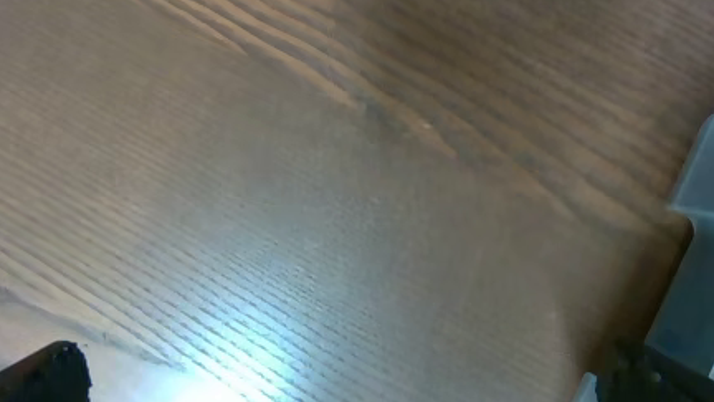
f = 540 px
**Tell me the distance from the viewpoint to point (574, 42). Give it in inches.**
12.2

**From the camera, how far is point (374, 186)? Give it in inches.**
12.3

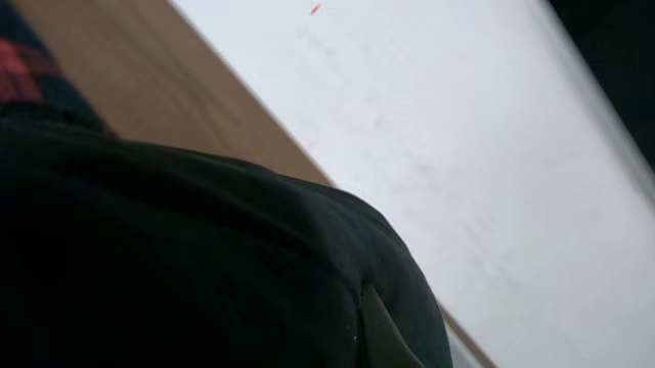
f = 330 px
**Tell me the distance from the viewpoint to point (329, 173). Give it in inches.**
22.2

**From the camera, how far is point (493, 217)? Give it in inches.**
20.0

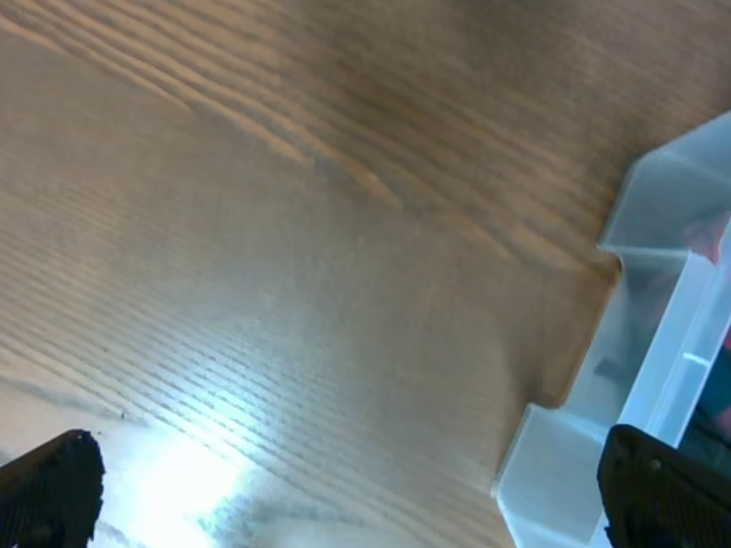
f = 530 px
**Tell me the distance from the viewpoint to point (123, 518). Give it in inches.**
12.1

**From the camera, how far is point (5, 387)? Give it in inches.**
11.8

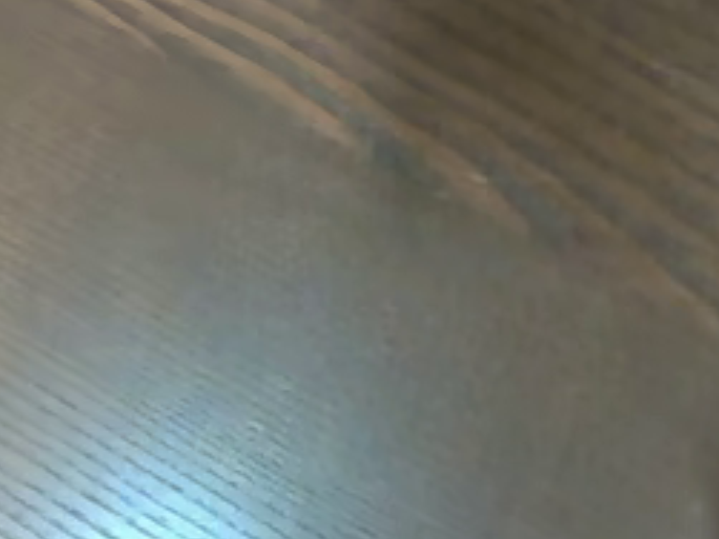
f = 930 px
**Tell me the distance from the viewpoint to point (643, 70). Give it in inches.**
12.3

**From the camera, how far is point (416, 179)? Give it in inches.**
12.3

